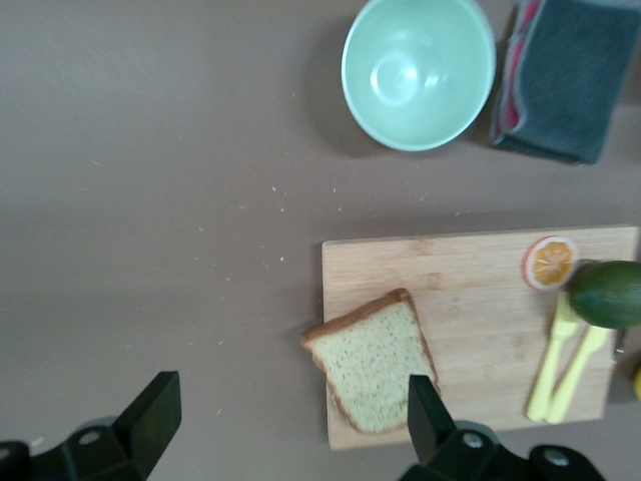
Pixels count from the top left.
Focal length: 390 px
move needed by the fingertips to reach the green bowl at 419,65, gripper frame
No need to be exact. Tell me briefly. -> The move is 4 in to the right, 8 in up and 8 in forward.
what's the side-to-side gap from the fingers to the cutting board at 486,321
No need to be exact. Tell me briefly. -> Estimate: 7 in to the right.
Along the line the hand is pointing, how far ahead of the fingertips does the cutting board at 486,321 lie? No need to be exact. Tell me briefly. -> Close to 9 in.
